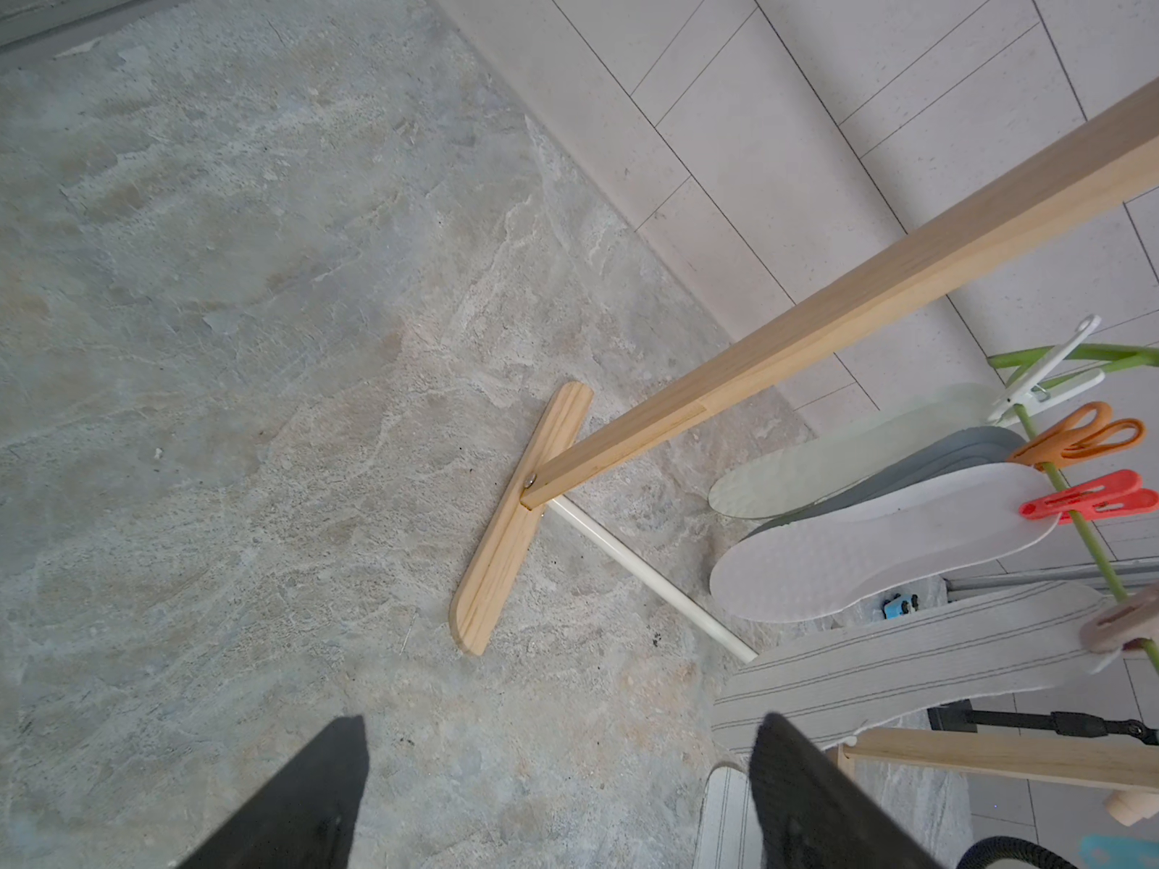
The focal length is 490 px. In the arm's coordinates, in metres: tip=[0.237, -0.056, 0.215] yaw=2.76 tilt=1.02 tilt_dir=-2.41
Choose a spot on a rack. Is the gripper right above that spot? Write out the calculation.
Rack: at (522, 520)
Going straight down, the gripper lands at: (319, 695)
Error right in the image: about 0.111 m
Error up in the image: about 0.103 m
Image right, in the arm's axes = (cos(yaw), sin(yaw)) = (cos(2.76), sin(2.76)) = (-0.928, 0.372)
Image up, in the arm's axes = (-sin(yaw), cos(yaw)) = (-0.372, -0.928)
Move = error right * image right + error up * image up = 0.111 * (-0.928, 0.372) + 0.103 * (-0.372, -0.928) = (-0.141, -0.054) m
Goal = tip + move = (0.237, -0.056) + (-0.141, -0.054) = (0.096, -0.110) m
Distance to move = sqrt((-0.141)^2 + (-0.054)^2) = 0.151 m
Lined up (within 0.02 m)? 0.151 >= 0.02, so no
